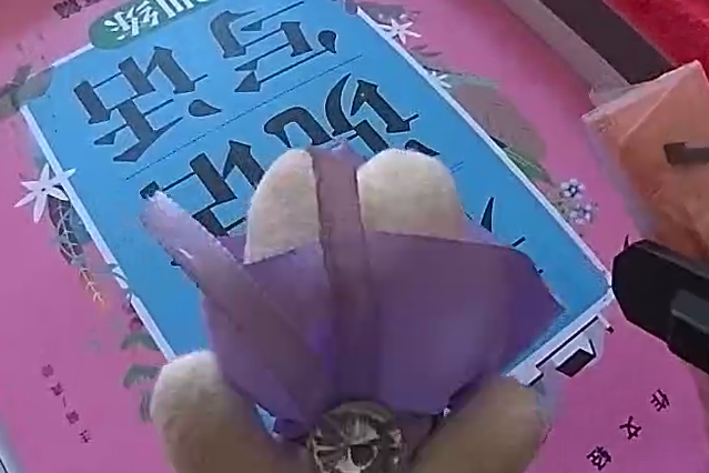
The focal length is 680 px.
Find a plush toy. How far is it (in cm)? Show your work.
Position in the image: (367, 321)
Edge pixels: (163, 447), (544, 434)
Size in pixels = sqrt((544 - 163)^2 + (447 - 434)^2) = 381 px
True size: about 5.9 cm
Depth = focal length * true size / size in pixels = 680 * 5.9 / 381 = 10.5 cm
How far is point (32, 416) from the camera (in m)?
0.161
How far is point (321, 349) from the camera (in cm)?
9.6
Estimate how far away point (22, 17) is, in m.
0.207
